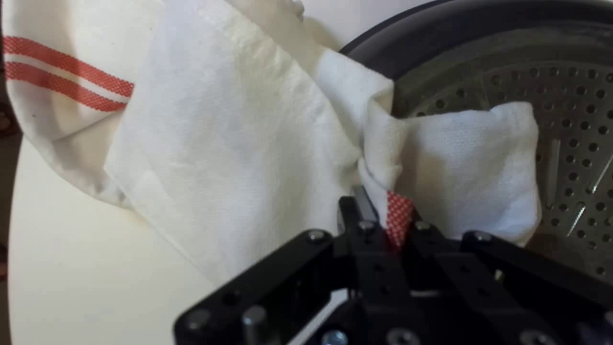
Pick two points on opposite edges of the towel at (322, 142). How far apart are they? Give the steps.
Actual span ≈ 28.7 cm
Edge pixels: (32, 142), (536, 142)
Span in pixels = 536 - 32 = 504 px
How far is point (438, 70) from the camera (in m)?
0.203
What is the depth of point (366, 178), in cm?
15.9
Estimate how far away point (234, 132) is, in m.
0.170
